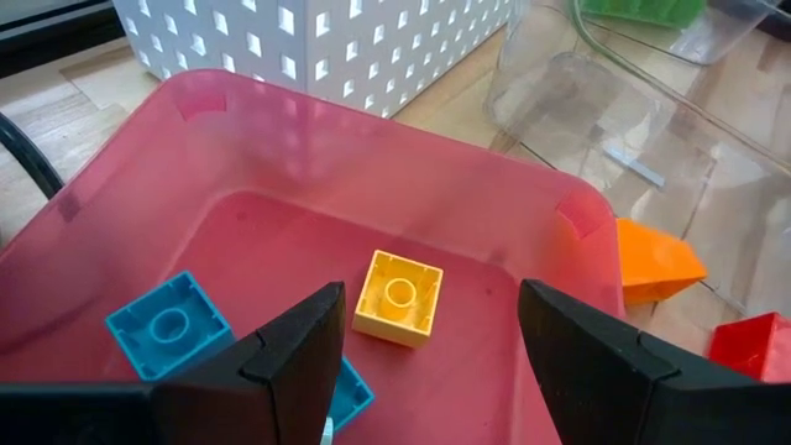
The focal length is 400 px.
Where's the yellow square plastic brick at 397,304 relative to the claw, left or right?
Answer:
left
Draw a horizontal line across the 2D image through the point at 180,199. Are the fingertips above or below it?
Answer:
below
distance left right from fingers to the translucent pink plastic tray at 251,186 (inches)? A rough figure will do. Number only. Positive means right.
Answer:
-3
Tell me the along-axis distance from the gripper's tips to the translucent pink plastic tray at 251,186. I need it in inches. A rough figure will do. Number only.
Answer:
4
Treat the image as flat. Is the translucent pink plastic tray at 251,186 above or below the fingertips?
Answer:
above
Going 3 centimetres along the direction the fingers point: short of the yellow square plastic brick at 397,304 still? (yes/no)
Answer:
yes
